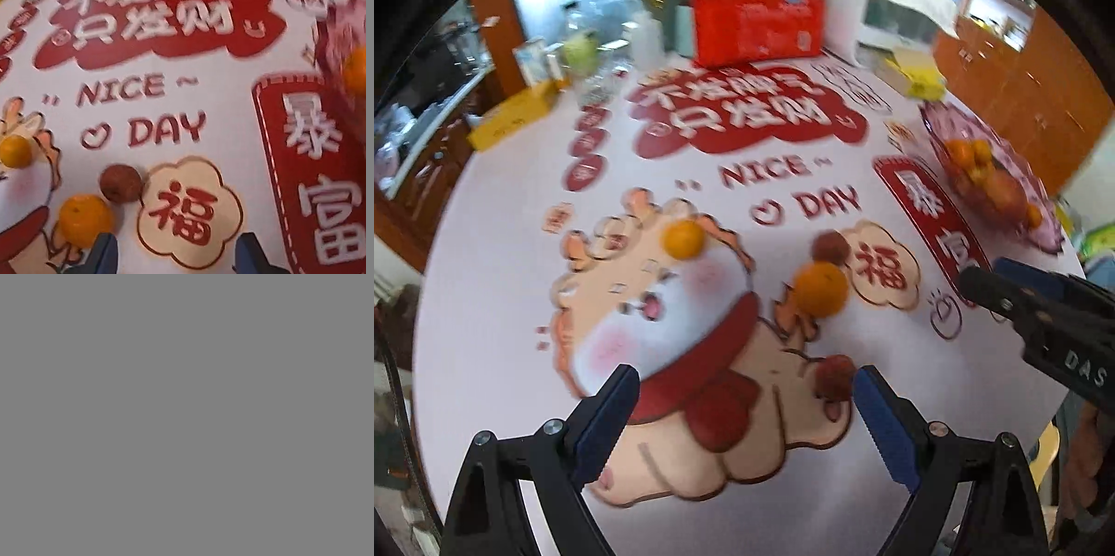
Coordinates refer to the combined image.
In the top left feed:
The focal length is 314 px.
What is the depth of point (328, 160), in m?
0.238
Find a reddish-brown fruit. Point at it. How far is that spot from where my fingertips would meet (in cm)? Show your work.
Where the fingertips would meet: pixel (178, 244), depth ≈ 12.9 cm
Reddish-brown fruit: pixel (122, 184), depth ≈ 22.7 cm
Ahead = object depth - fingertip depth = 22.7 - 12.9 = 9.8 cm
Right of the fingertips ≈ -4.0 cm
Down from the fingertips ≈ -1.8 cm
Total distance = √(ahead² + right² + down²) = √(9.8² + (-4.0)² + (-1.8)²) = 10.7 cm
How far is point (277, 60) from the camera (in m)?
0.304
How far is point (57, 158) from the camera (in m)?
0.275
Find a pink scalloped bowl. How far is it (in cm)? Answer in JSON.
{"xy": [345, 31], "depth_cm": 24.5}
